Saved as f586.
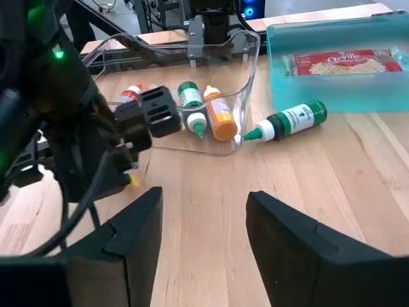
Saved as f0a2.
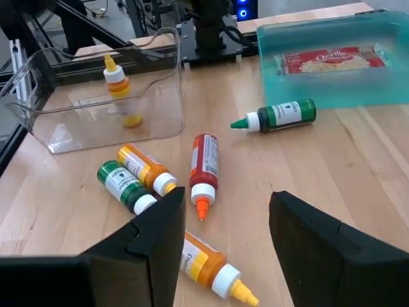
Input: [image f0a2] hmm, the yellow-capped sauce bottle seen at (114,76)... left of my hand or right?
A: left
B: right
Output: A: left
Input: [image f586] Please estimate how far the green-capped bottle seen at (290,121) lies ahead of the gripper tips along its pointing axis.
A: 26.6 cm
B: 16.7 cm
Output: A: 26.6 cm
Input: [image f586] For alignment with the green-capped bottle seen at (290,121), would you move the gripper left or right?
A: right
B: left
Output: A: right
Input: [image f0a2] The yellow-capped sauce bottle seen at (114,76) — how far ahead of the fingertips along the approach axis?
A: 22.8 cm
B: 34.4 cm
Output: B: 34.4 cm
